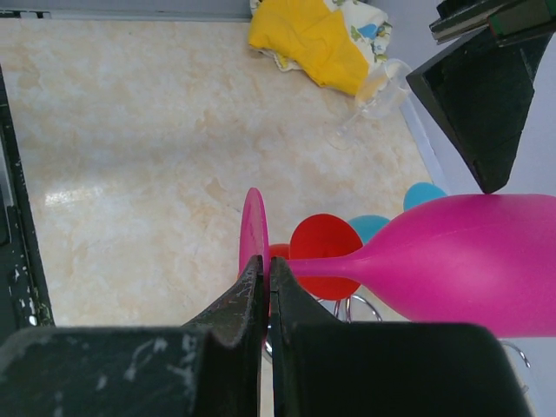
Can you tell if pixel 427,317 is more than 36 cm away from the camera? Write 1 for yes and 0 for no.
0
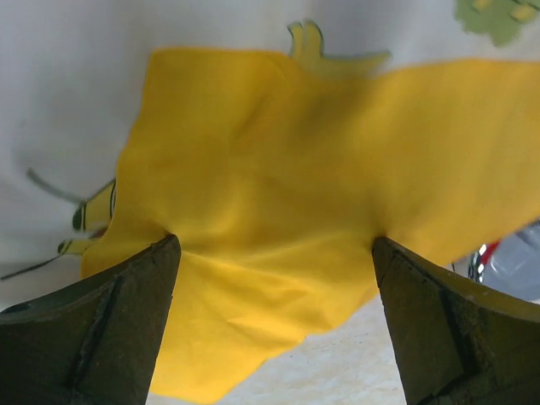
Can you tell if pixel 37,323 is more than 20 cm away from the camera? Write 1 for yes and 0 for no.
0
